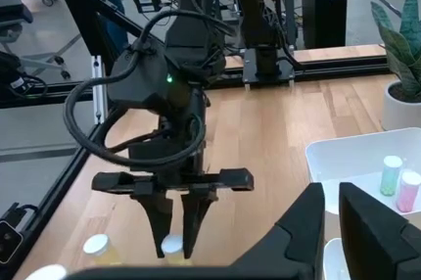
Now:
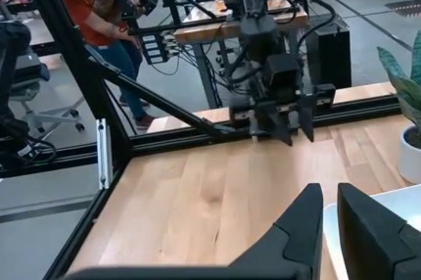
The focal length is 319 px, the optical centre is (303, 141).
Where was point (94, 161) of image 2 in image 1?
[88, 97]
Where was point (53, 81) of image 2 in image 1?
[35, 25]
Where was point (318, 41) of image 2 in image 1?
[315, 4]
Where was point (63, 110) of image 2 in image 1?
[47, 55]
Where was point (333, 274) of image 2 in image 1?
hidden
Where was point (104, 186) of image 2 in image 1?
[99, 121]
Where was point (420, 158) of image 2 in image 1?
[401, 109]
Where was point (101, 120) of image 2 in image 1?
[96, 57]
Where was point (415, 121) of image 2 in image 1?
[400, 75]
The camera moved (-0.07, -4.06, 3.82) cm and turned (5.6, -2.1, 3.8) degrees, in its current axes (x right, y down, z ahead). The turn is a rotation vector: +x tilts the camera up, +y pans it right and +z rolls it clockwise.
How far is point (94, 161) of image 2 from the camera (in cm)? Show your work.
In image 1: (88, 97)
Lens distortion: small
Corrected for the turn = (88, 97) rotated by (-5.6, 2.1, -3.8) degrees = (105, 143)
Disparity in y = 143 − 161 = -18 px
Pixels from centre = 143 − 141 = 2 px
Depth = (focal length × move down − pixels from centre × move ahead) ÷ disparity = (319 × (-4.06) − 2 × 3.82) ÷ (-18) = (-1295.14 − 7.64) ÷ (-18) = -1302.78 ÷ (-18) = 72.4 cm
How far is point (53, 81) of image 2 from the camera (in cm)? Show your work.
In image 1: (35, 25)
Lens distortion: small
Corrected for the turn = (35, 25) rotated by (-5.6, 2.1, -3.8) degrees = (55, 78)
Disparity in y = 78 − 81 = -3 px, too small to triangulate
Depth by eye ≈ 368.6 cm
